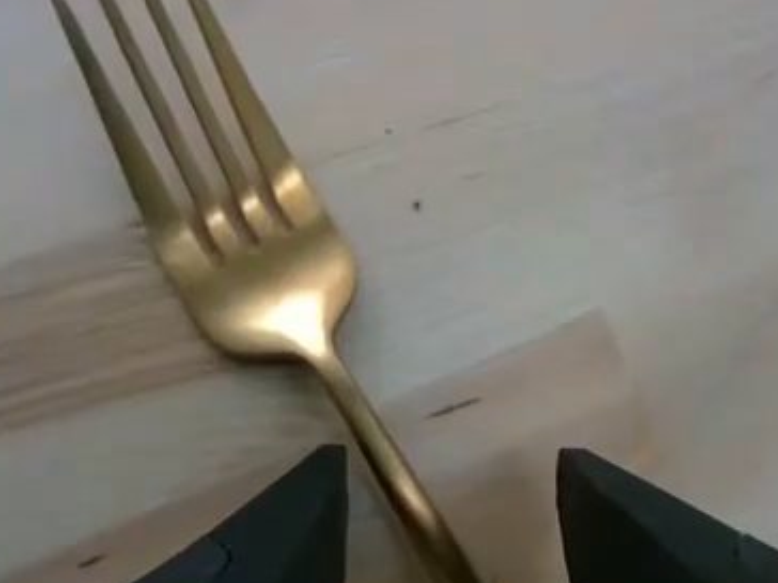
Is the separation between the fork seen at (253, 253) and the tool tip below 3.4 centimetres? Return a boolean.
false
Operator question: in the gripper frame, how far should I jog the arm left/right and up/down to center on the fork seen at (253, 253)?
3.1 centimetres left / 3.3 centimetres up
